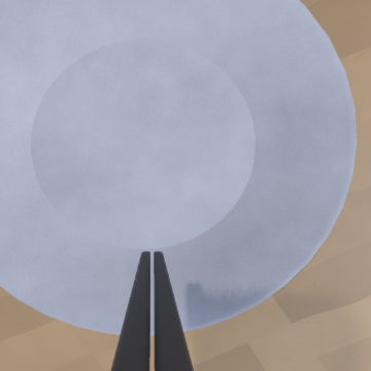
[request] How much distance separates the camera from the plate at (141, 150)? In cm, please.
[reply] 25.6
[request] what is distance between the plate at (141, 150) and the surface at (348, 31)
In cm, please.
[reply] 11.1
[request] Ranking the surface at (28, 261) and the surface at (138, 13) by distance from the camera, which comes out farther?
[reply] surface at (28, 261)
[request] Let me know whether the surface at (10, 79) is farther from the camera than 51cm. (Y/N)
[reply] N
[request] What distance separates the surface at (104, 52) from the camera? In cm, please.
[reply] 23.4
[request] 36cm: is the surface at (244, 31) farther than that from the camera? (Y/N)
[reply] N
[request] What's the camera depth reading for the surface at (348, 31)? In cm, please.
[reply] 24.3
